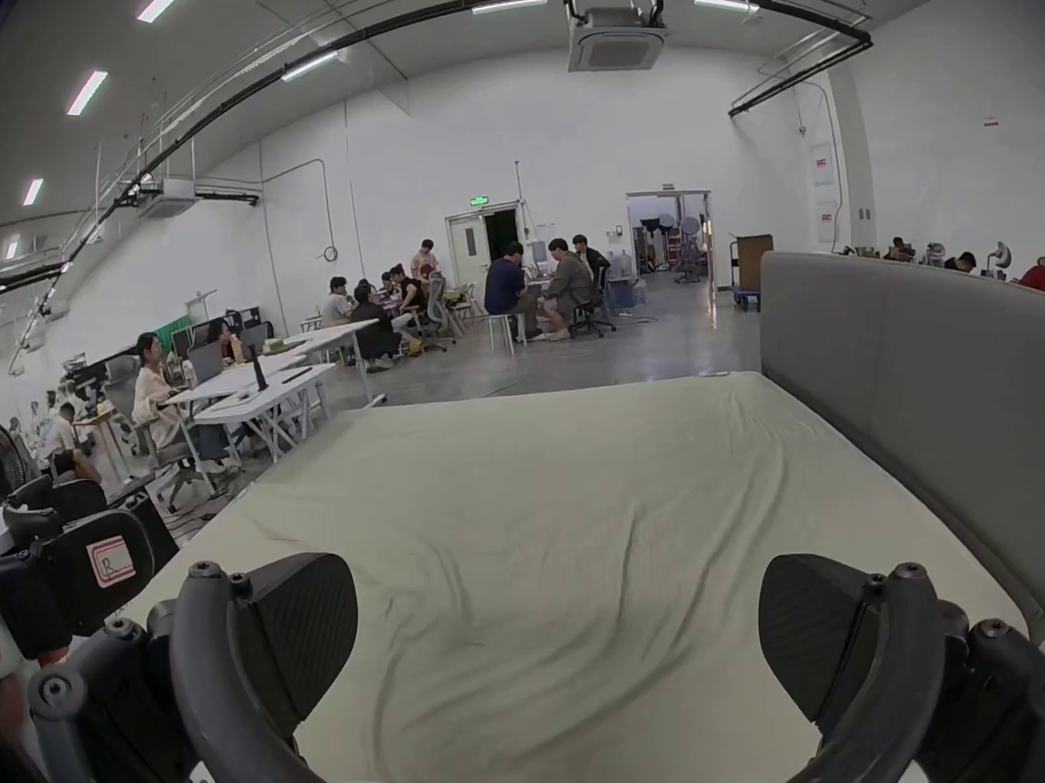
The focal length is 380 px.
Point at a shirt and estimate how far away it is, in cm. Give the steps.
Position in the image: (504, 280)
Opposite edges: (502, 313), (506, 259)
Size in the image = sqrt((506 - 502)^2 + (313 - 259)^2) = 54 px
Actual size: about 61.9 cm
Depth = focal length * actual size / size in the image = 380 * 61.9 / 54 = 435.6 cm
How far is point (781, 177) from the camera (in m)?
6.192
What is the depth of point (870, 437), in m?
0.770
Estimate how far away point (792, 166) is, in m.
6.085
